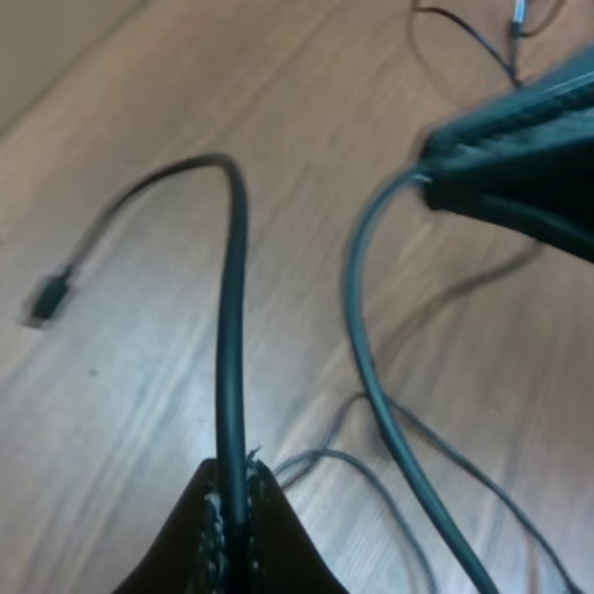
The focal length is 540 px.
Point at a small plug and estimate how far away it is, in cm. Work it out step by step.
Location: (47, 304)
Endpoints: (32, 326), (69, 267)
Span in pixels = √((69 − 32)² + (326 − 267)²) = 70 px
Physical span ≈ 5.9 cm
Distance = focal length × physical span / span in pixels = 540 × 5.9 / 70 = 45.5 cm
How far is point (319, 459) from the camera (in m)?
0.44
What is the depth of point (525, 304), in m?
0.50
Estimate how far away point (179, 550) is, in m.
0.06
